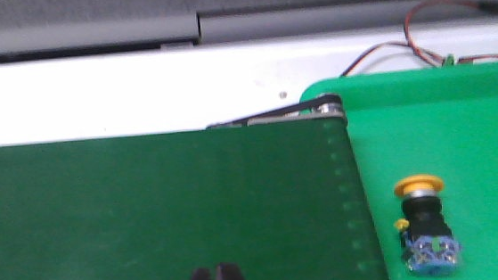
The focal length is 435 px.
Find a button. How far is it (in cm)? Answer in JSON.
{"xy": [424, 224], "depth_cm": 30.6}
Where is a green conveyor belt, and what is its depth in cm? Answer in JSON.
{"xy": [132, 218], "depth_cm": 29.1}
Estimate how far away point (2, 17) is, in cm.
38.2
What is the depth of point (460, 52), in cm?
41.6
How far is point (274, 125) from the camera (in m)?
0.316
